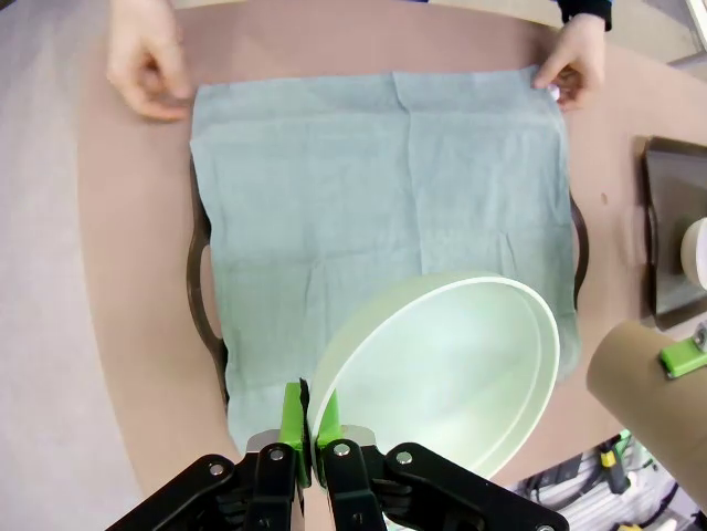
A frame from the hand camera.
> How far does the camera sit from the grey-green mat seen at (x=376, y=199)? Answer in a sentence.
The grey-green mat seen at (x=376, y=199) is at a depth of 14.8 inches.
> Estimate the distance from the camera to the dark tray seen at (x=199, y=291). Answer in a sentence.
The depth of the dark tray seen at (x=199, y=291) is 13.0 inches.
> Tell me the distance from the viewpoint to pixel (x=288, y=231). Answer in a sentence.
The estimated depth of pixel (x=288, y=231) from the camera is 14.3 inches.
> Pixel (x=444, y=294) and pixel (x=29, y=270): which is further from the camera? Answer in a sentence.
Of the pair pixel (x=444, y=294) and pixel (x=29, y=270), the one farther out is pixel (x=29, y=270).
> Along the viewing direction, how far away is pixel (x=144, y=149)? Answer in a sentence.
Measured from the camera, pixel (x=144, y=149) is 13.3 inches away.
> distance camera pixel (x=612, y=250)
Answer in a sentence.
The estimated depth of pixel (x=612, y=250) from the camera is 17.8 inches.
